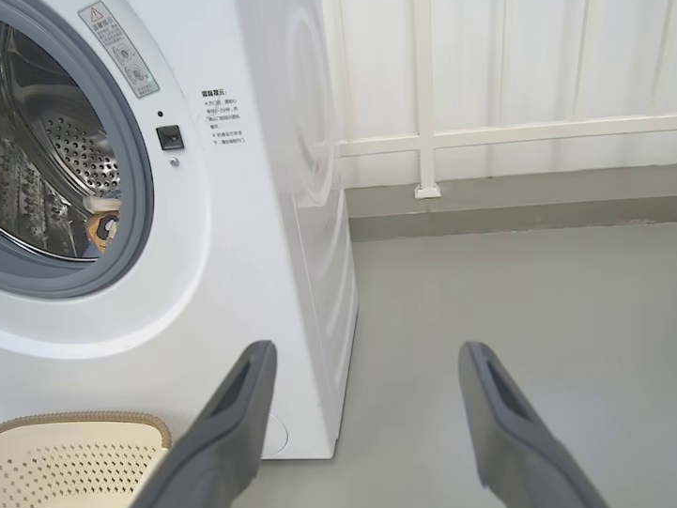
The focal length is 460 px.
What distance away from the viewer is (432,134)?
1.122 m

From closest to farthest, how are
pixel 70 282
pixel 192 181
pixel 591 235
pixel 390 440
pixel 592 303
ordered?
pixel 192 181 < pixel 70 282 < pixel 390 440 < pixel 592 303 < pixel 591 235

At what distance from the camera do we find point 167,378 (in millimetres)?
551

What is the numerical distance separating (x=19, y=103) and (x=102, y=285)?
386 mm

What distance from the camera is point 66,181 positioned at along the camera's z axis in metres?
0.739

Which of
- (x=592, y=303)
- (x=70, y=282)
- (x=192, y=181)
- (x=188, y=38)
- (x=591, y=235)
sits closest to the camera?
(x=188, y=38)

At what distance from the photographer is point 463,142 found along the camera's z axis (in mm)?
1137

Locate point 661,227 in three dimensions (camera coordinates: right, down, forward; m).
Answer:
(0.790, -0.065, 1.093)

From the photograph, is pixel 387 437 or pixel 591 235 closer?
pixel 387 437

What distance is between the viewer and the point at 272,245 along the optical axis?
45.0 cm

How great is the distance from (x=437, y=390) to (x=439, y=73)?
75.7 cm

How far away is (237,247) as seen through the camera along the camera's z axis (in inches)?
17.94

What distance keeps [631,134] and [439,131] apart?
505 mm

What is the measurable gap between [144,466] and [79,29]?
0.503 metres

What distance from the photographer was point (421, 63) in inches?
40.88

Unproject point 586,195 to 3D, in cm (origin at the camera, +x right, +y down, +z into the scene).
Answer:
(62.3, -14.6, 114.0)

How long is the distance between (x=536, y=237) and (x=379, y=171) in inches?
17.12

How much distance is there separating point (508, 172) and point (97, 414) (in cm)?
112.1

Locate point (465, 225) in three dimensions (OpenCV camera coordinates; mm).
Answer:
(329, -72, 1187)

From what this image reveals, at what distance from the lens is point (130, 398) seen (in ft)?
1.892

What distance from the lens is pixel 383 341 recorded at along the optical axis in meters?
0.844

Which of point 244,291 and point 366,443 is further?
point 366,443
